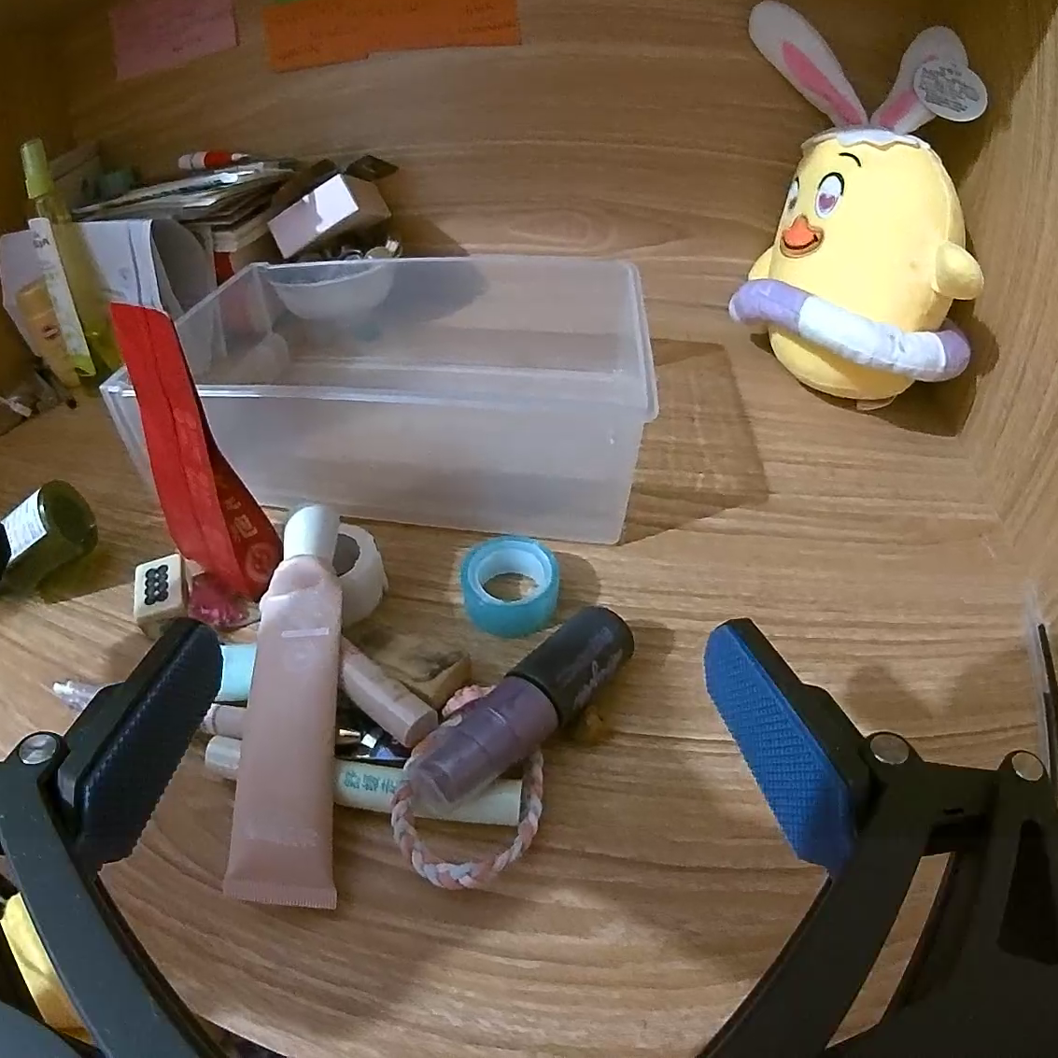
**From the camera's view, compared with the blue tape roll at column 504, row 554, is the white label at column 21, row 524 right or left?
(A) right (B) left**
(B)

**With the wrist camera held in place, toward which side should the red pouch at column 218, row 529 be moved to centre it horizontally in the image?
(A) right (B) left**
(A)

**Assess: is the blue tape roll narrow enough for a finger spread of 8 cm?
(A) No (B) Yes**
(B)

